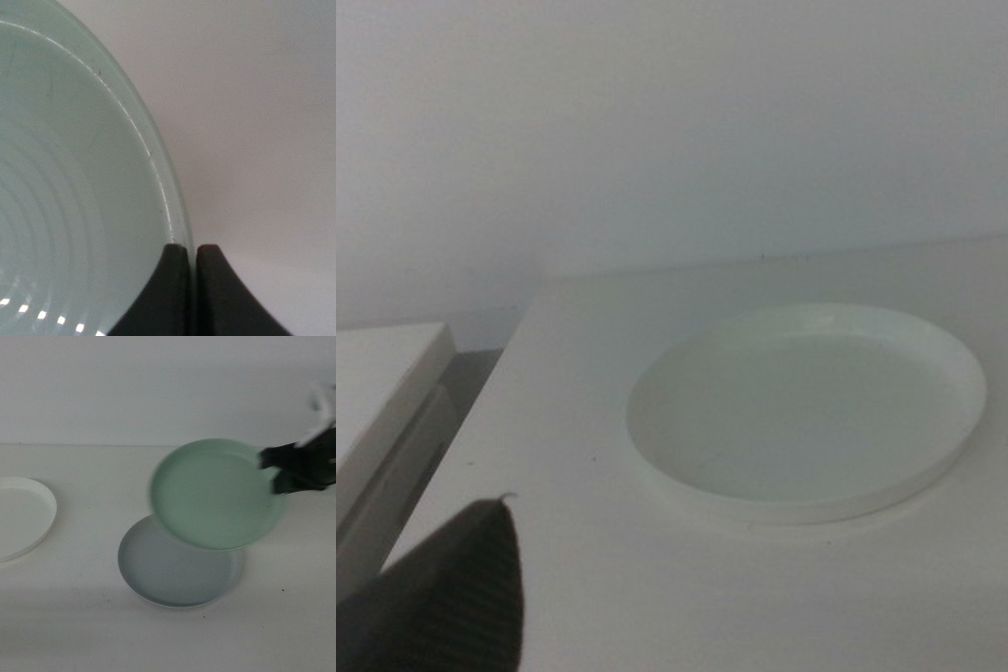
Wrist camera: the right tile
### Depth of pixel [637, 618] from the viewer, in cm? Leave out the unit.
34.1

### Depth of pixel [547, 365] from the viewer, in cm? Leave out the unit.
54.0

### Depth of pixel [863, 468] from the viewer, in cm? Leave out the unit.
39.5

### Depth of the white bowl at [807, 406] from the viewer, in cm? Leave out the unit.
44.8

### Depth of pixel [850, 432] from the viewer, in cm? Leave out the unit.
42.1

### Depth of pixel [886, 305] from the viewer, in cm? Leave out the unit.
53.4

